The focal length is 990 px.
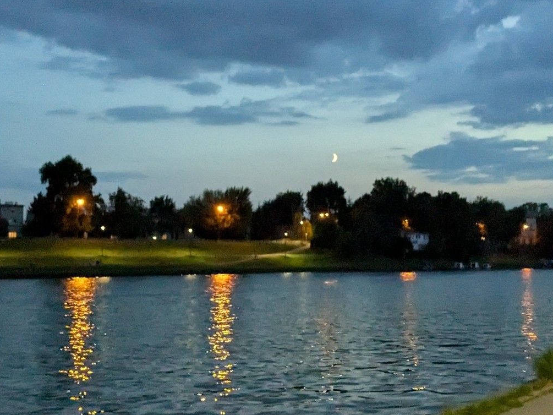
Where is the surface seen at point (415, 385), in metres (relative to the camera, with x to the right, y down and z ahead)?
(3.18, 4.09, 22.99)

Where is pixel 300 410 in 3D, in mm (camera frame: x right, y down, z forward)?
(456, 3936, 19411)

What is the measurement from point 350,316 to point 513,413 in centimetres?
3461

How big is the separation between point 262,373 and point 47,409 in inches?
274

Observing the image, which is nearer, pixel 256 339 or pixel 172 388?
pixel 172 388

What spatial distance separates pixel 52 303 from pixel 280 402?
134 ft

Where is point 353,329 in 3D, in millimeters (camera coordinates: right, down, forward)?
(3128, 4955, 40551)

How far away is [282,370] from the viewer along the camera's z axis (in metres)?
26.2

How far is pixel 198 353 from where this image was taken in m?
30.5

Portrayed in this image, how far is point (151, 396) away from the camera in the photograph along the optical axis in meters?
21.5

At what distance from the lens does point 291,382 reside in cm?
2356

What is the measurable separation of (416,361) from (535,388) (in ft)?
32.7

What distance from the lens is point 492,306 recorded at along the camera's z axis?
2326 inches

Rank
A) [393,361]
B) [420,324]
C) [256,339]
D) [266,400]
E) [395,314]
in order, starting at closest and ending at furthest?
1. [266,400]
2. [393,361]
3. [256,339]
4. [420,324]
5. [395,314]

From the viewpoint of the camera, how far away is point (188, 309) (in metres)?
54.2

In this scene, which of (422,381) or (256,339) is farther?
(256,339)

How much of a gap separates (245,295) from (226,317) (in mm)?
24139

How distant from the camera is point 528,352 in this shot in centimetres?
3086

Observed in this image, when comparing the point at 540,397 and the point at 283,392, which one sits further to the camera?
the point at 283,392

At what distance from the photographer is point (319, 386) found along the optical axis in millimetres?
22933

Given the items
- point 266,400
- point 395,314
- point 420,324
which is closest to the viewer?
point 266,400

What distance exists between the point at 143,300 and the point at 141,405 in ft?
143

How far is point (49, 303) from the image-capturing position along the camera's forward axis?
193 feet
